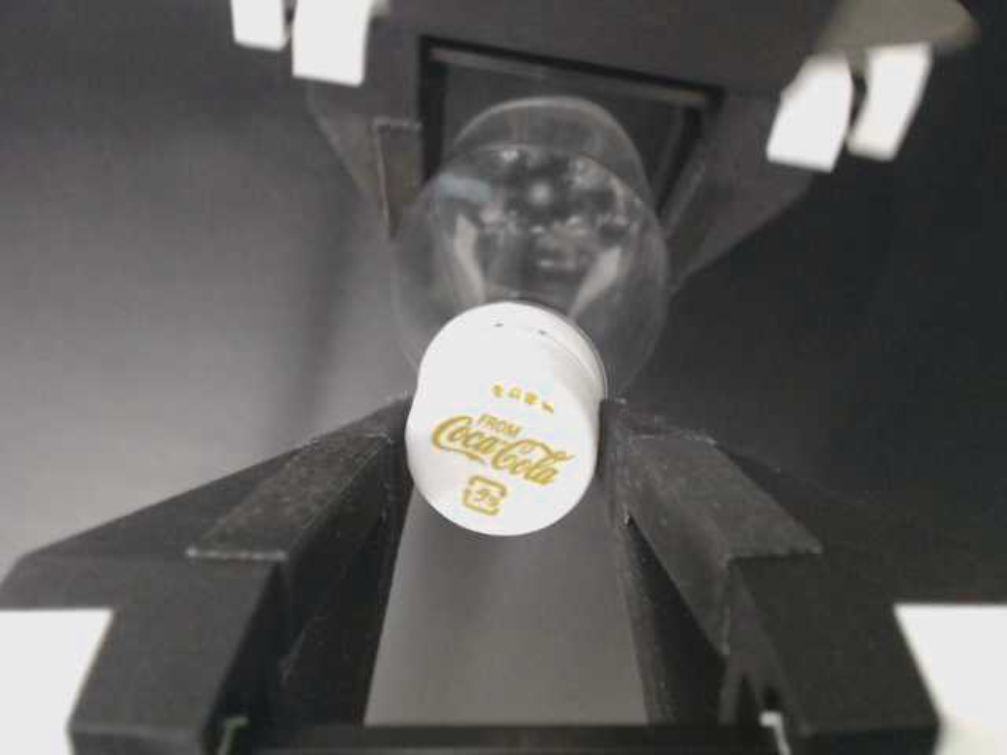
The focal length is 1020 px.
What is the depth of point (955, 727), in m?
0.078
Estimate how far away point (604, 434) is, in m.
0.154
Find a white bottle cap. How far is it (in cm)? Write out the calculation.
Position in the image: (504, 433)
Opposite edges: (491, 535), (517, 302)
Apparent size = √((517 - 491)² + (535 - 302)²) = 234 px
True size ≈ 3.9 cm
Depth = focal length · true size / apparent size = 1020 · 3.9 / 234 = 17.0 cm
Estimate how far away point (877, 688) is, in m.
0.078
